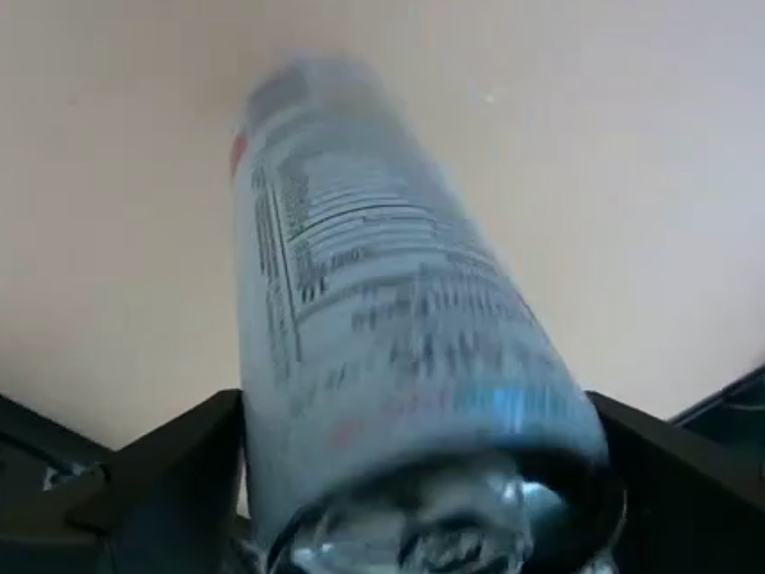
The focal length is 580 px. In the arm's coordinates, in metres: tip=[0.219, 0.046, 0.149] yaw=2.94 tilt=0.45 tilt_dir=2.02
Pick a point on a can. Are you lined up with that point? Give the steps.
Can: pixel (435, 492)
Going straight down, the gripper lands at: (409, 418)
Error right in the image ≈ -0.008 m, after correcting for the viewing angle (in raw pixels, the point is right of the landing spot)
Error up in the image ≈ 0.020 m, after correcting for the viewing angle (in raw pixels, the point is below the landing spot)
Image right, in the arm's axes = (cos(yaw), sin(yaw)) = (cos(2.94), sin(2.94)) = (-0.980, 0.200)
Image up, in the arm's axes = (-sin(yaw), cos(yaw)) = (-0.200, -0.980)
Move = error right × image right + error up × image up = -0.008 × (-0.980, 0.200) + 0.020 × (-0.200, -0.980) = (0.004, -0.021) m
Target = tip + move = (0.219, 0.046) + (0.004, -0.021) = (0.223, 0.025) m
Length of the move = √(0.004² + (-0.021)²) = 0.021 m
Lined up (within 0.02 m)? 0.021 ≥ 0.02, so no
